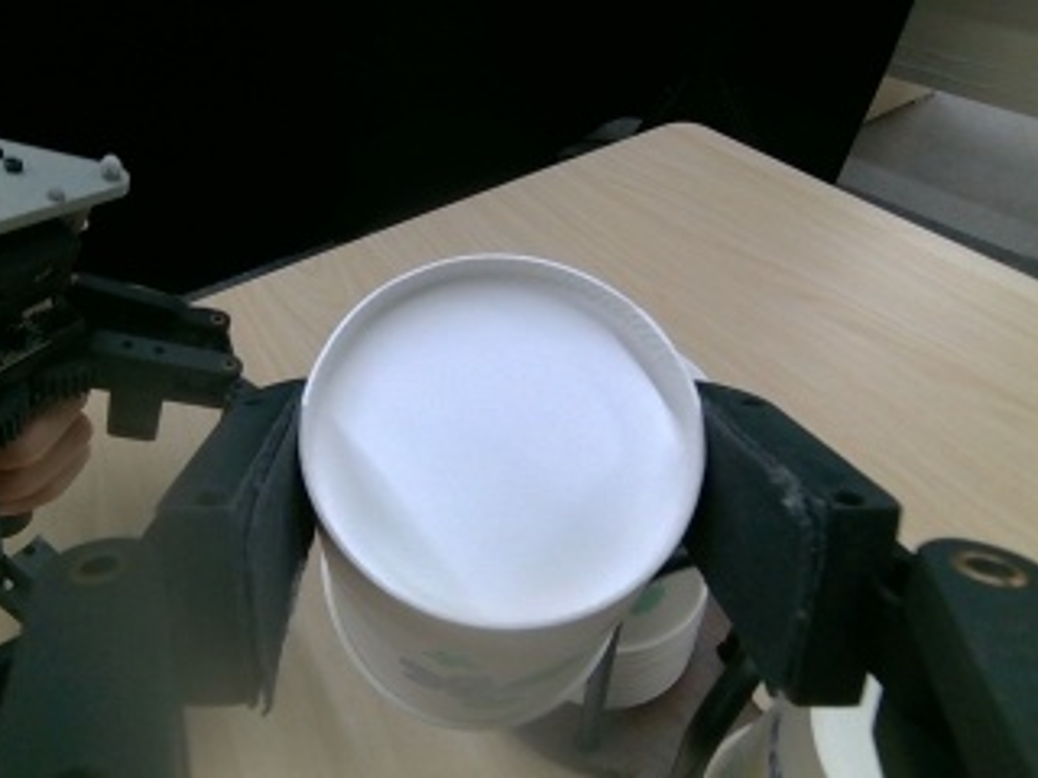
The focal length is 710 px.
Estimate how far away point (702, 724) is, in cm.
14.4
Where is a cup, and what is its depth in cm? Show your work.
Location: (504, 458)
Opposite edges: (317, 369), (641, 590)
Apparent size = sqrt((641 - 317)^2 + (590 - 369)^2) = 392 px
Actual size ≈ 4.6 cm
Depth = focal length * actual size / apparent size = 710 * 4.6 / 392 = 8.3 cm
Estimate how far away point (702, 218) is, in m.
0.486
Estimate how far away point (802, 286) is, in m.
0.423
